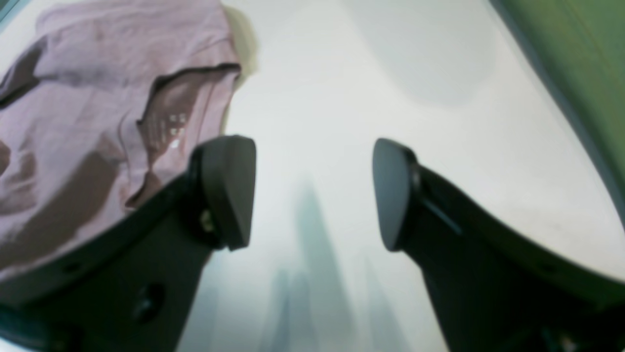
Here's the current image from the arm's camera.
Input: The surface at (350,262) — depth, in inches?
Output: 7 in
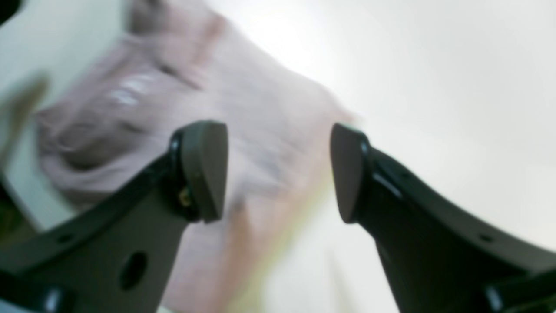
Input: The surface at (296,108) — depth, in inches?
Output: 8 in
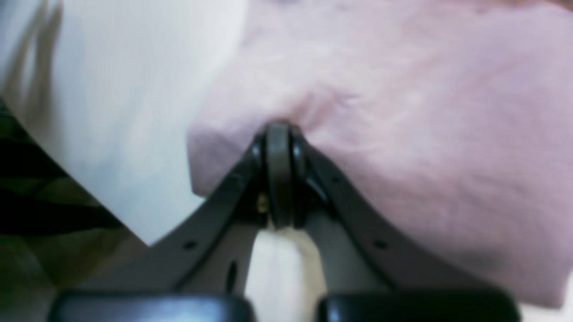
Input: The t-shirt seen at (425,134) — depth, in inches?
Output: 5 in
